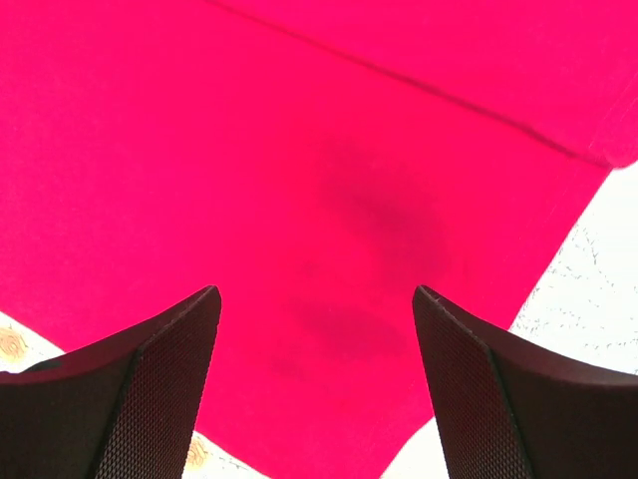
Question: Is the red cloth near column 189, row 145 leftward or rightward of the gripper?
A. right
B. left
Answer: B

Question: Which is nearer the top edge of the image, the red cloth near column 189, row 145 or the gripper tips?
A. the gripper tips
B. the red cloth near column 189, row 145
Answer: B

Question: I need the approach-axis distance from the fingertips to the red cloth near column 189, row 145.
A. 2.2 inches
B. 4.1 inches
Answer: B

